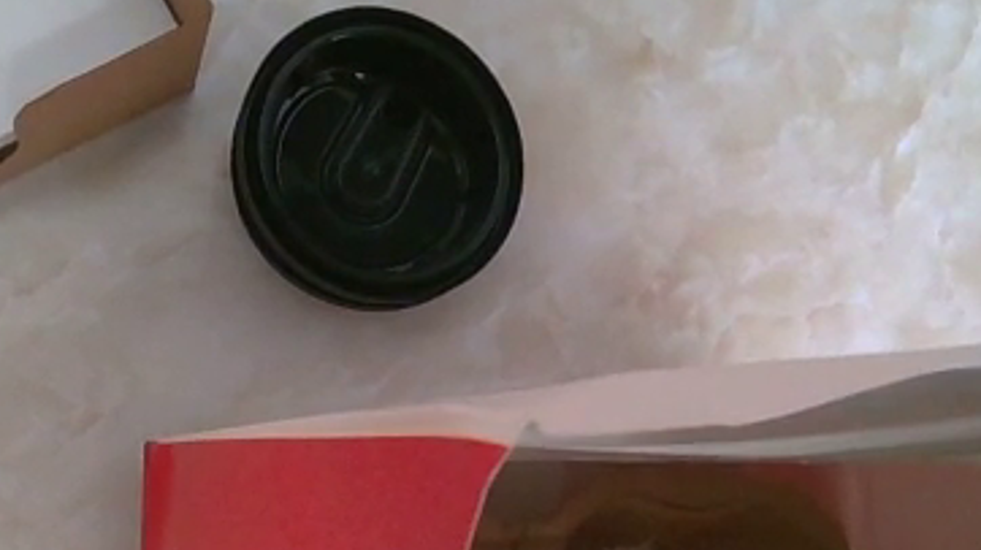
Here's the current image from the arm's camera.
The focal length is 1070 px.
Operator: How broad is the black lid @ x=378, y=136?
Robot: 90 mm
